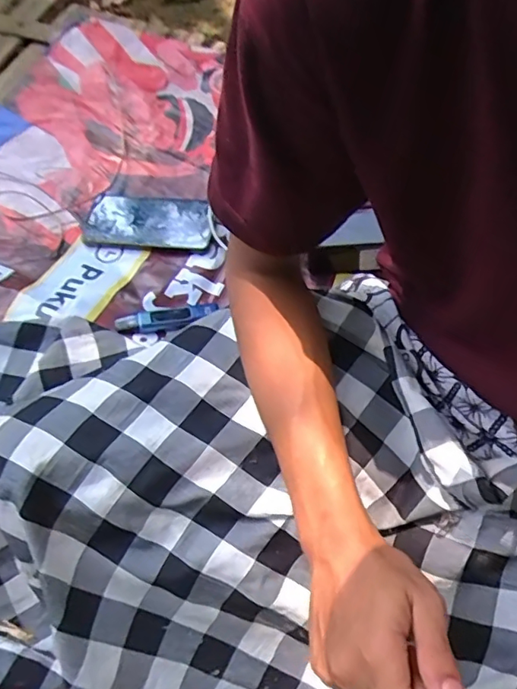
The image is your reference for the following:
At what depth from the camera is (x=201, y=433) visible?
0.42 metres

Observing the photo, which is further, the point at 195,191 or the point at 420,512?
the point at 195,191

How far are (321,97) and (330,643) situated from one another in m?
0.29

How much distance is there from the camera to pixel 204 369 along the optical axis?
0.45m

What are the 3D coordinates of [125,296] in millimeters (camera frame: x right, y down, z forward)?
(-160, -57, 648)

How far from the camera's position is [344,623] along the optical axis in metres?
0.31

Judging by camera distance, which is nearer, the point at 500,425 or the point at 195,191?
the point at 500,425

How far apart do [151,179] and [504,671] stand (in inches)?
26.61

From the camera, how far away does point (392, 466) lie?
43.8 cm

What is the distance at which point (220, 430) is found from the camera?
0.43 metres

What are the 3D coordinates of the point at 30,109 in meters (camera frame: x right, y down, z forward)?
(-0.349, -0.360, 0.825)

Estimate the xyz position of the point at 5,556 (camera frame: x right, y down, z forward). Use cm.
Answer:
(-22.3, 18.7, 47.7)

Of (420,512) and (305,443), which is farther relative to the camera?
(420,512)

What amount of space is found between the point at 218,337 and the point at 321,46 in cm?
26.9

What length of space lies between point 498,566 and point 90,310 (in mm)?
480

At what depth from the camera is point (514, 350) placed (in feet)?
1.19

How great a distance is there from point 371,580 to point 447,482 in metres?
0.11

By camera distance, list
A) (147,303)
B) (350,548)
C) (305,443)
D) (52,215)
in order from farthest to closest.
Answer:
(52,215) > (147,303) > (305,443) > (350,548)

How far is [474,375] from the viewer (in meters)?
0.41

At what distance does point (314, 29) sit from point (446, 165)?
89 mm

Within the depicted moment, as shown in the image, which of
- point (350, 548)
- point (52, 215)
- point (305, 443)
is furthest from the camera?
point (52, 215)

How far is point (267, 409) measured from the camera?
16.31 inches

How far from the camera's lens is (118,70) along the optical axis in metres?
0.85
